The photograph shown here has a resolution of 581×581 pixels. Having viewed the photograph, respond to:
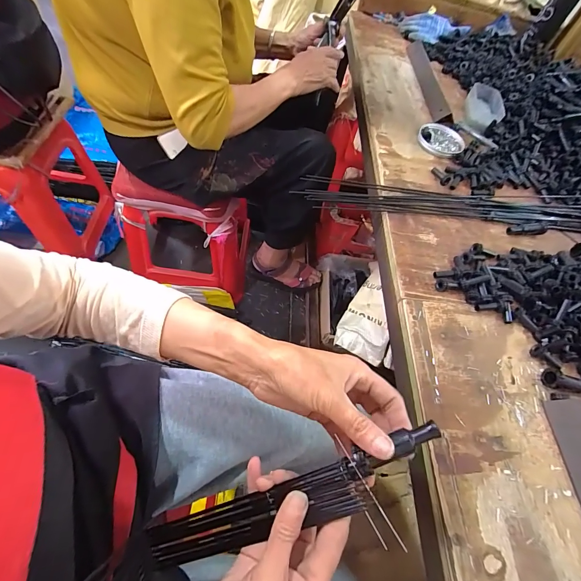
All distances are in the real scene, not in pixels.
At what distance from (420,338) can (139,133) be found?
645 mm

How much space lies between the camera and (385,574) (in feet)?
2.674

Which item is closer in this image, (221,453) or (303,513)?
(303,513)

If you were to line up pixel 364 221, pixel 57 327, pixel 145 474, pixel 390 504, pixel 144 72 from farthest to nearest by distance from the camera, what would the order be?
pixel 364 221
pixel 390 504
pixel 144 72
pixel 145 474
pixel 57 327

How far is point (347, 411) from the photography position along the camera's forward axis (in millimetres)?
248

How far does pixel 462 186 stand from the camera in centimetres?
57.0

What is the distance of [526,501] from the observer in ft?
1.089

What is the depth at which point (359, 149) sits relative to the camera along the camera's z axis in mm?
1059

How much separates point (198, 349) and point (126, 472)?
18.3 centimetres

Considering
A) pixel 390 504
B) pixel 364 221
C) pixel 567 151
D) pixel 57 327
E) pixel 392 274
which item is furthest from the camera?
pixel 364 221

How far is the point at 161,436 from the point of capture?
39.1cm

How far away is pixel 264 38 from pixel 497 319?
2.629ft

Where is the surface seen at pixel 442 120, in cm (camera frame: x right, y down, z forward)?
(31.3, -34.8, 66.3)

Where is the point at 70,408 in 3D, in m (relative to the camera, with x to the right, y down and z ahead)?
(-0.251, 0.135, 0.369)

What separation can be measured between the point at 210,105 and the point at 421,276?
42.7 cm

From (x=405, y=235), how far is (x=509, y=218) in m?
0.205

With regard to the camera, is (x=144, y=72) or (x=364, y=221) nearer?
(x=144, y=72)

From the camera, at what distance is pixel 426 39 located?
83.2 cm

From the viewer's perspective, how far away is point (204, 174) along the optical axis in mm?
695

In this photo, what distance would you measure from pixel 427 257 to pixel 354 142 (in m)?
0.706

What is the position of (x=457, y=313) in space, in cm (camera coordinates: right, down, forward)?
(22.6, 3.1, 43.7)

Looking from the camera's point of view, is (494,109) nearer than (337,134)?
Yes

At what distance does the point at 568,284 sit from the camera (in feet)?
1.491
